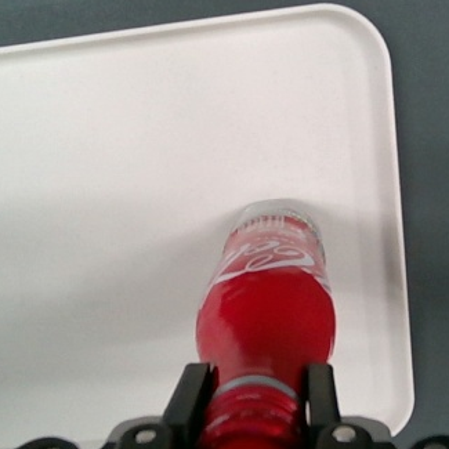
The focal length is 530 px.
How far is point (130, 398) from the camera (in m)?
0.333
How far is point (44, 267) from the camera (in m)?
0.309
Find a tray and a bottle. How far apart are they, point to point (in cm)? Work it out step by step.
Tray: pixel (40, 196), depth ≈ 29.8 cm
Bottle: pixel (265, 321), depth ≈ 15.9 cm
Gap in the image plane ≈ 13.8 cm
Depth gap = 29.8 - 15.9 = 13.9 cm
Straight-line distance = √(gap in the image plane² + depth gap²) = √(13.8² + 13.9²) = 19.6 cm
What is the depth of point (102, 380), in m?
0.329
